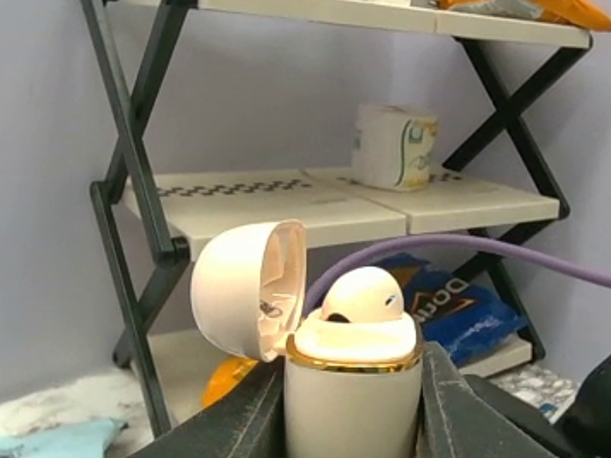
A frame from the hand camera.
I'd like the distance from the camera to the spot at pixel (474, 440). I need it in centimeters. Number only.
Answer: 8.5
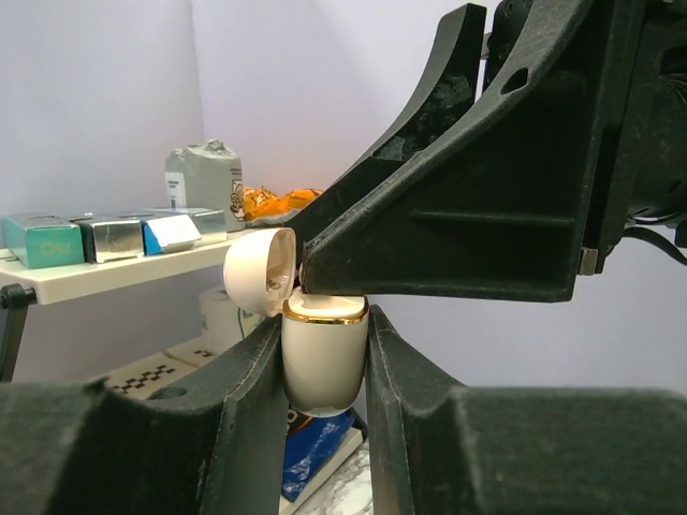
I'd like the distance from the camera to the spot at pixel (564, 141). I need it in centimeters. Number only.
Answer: 12.4
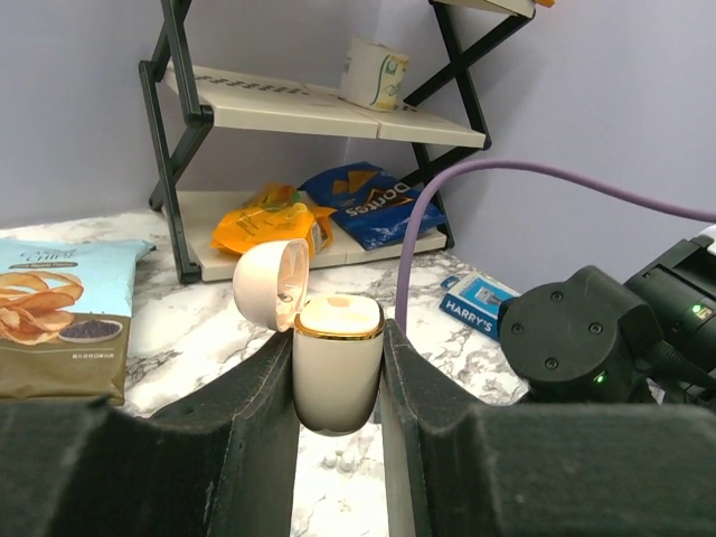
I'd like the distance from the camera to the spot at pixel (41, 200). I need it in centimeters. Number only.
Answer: 61.0
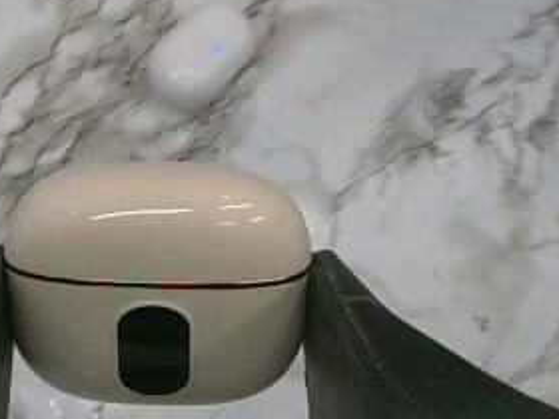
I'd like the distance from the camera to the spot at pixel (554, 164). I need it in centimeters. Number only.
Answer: 44.5
